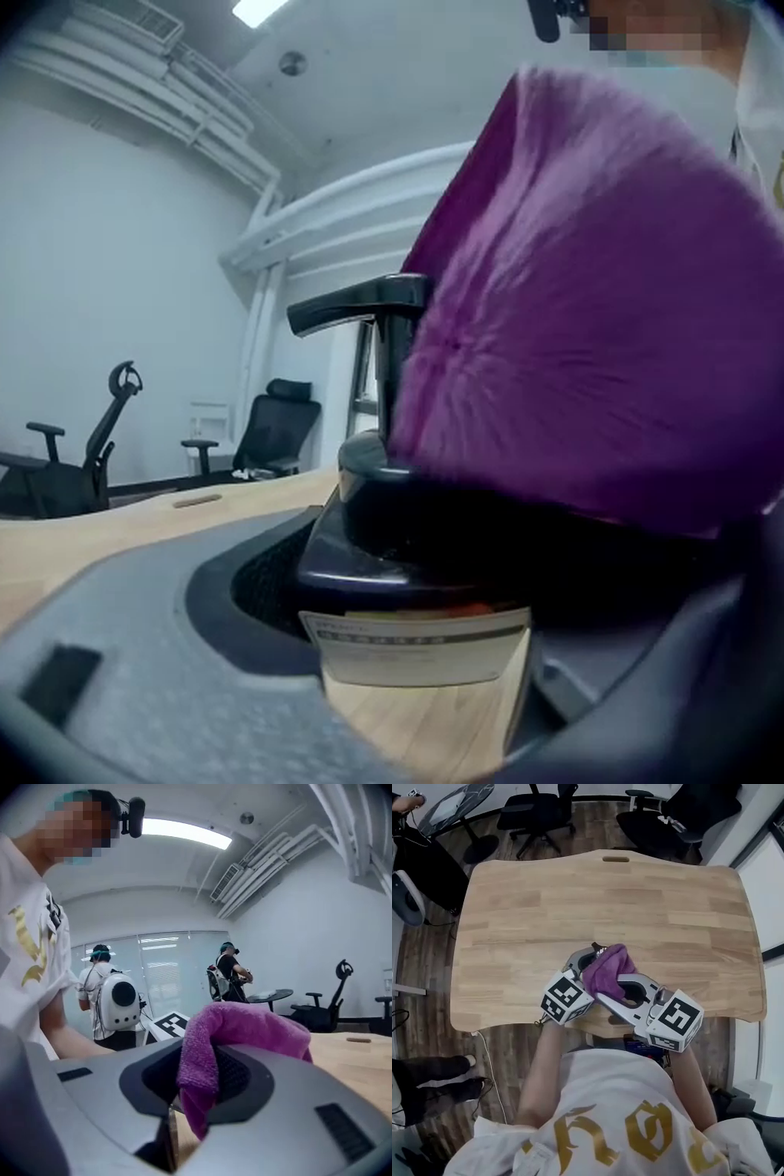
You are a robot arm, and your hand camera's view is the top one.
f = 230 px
Operator: For this image, determine the depth of the spot at <369, 378>.
Robot: 1.81 meters
Operator: Determine whether the spot at <311, 231> is located at a distance greater than 0.91 meters from the camera.
Robot: Yes
Operator: camera to the spot at <301, 490> distance pls
Robot: 0.57 meters
Operator: From the camera's point of view, is the spot at <190, 343> more than 0.7 meters away?
Robot: Yes
Operator: From this vantage point, how far off is the spot at <308, 185>?
Robot: 1.76 meters
Operator: Next, the distance between the spot at <308, 185> and the spot at <369, 378>.
Robot: 1.99 meters
Operator: How far into the scene is the spot at <263, 344>, counting from the camera?
Robot: 1.69 meters
Operator: How far back from the lens is the spot at <325, 424>?
Robot: 1.57 meters
